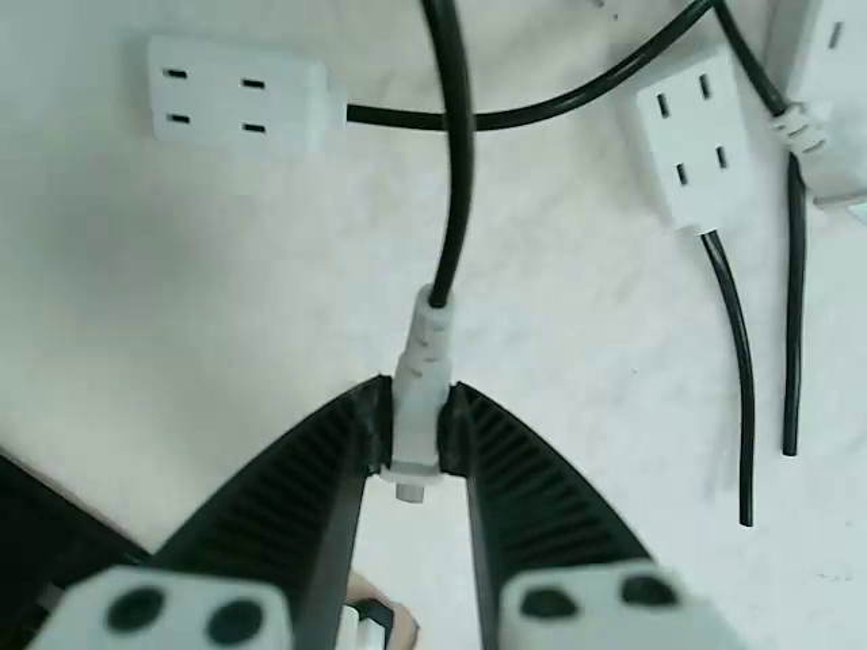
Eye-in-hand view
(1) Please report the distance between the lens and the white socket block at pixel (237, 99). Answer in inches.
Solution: 7.4 inches
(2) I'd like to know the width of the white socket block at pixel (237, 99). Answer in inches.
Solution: 1.2 inches
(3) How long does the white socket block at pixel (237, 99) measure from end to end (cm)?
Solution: 5.9 centimetres
